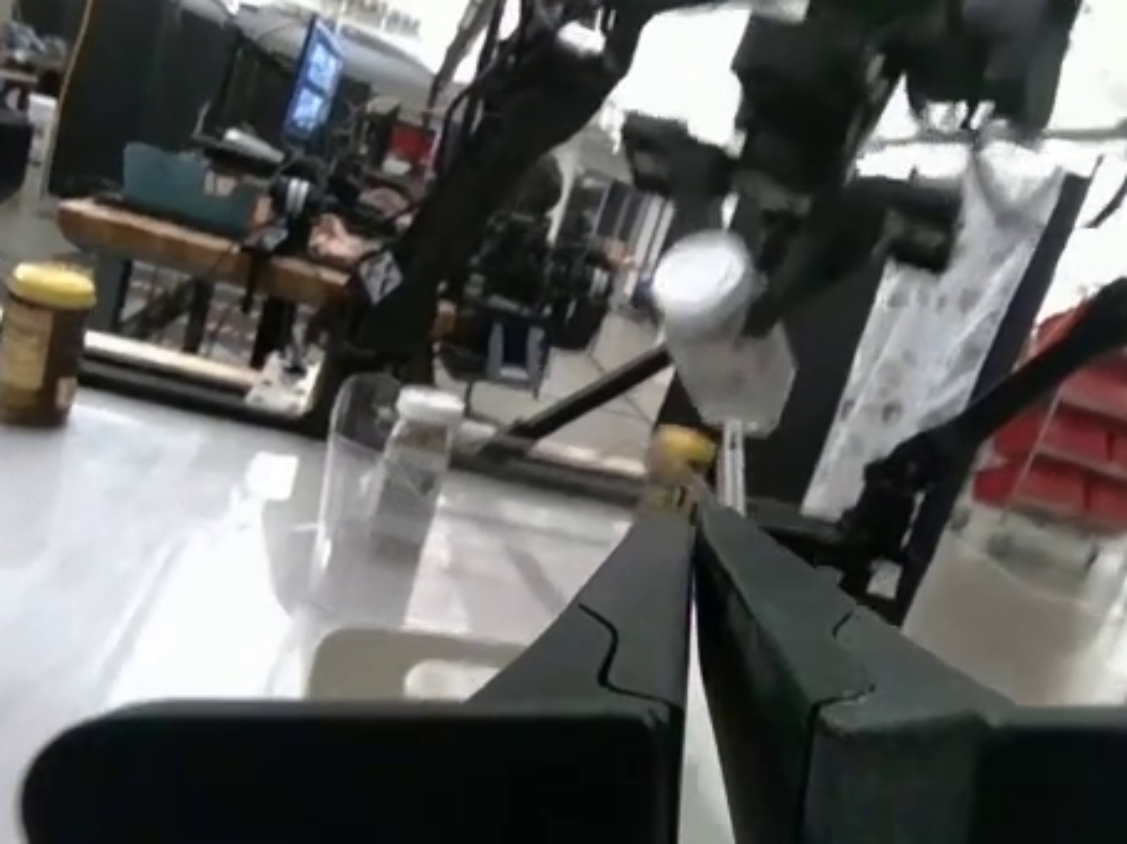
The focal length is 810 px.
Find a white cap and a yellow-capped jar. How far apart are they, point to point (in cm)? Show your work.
White cap: pixel (703, 281), depth ≈ 36.9 cm
Yellow-capped jar: pixel (31, 386), depth ≈ 54.9 cm
Difference across the image ≈ 44.7 cm
Depth difference = 54.9 - 36.9 = 18.0 cm
Straight-line distance = √(difference across the image² + depth difference²) = √(44.7² + 18.0²) = 48.2 cm
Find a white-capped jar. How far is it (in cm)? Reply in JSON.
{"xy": [736, 371], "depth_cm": 39.2}
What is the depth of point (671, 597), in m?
0.076
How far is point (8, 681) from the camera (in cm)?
33.4
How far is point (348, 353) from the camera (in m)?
0.714
